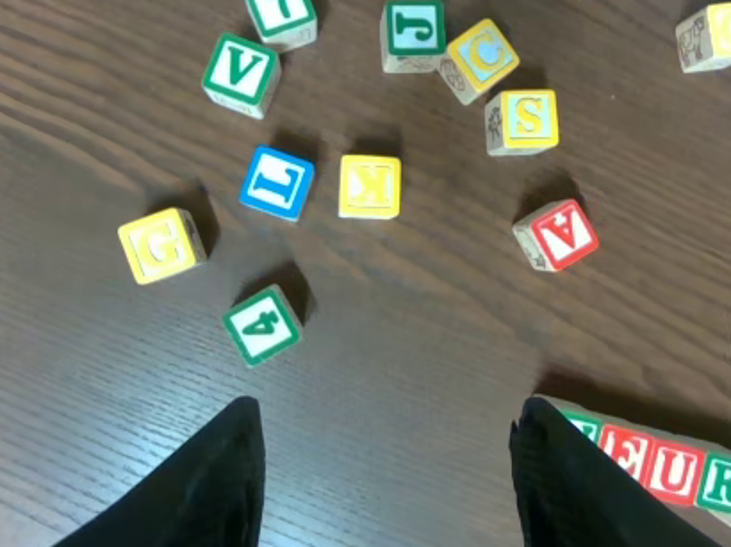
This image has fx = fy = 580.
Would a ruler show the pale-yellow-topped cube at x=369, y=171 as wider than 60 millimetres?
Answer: nope
